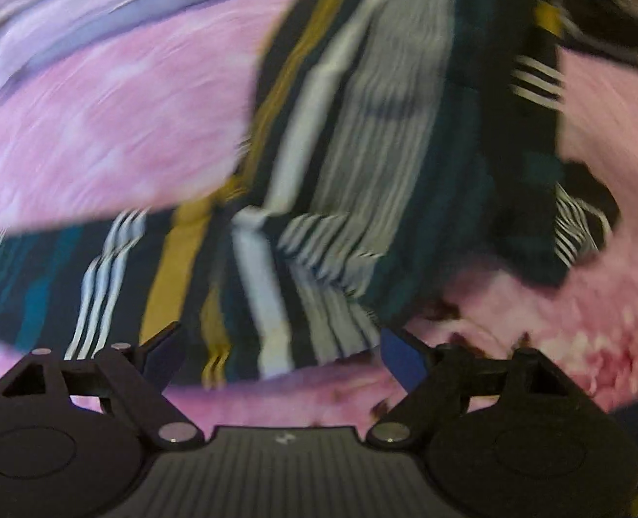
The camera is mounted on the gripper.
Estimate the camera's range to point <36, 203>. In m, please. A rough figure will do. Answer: around 0.35 m
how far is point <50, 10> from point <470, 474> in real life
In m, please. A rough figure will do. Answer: around 0.79 m
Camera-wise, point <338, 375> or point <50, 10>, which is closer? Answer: point <338, 375>
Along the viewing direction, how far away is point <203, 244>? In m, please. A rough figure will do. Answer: around 0.30 m
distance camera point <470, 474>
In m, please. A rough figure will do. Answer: around 0.05 m
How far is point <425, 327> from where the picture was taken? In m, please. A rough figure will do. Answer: around 0.27 m
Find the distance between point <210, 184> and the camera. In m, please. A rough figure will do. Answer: around 0.34 m
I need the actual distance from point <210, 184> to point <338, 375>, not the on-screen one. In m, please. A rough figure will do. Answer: around 0.21 m
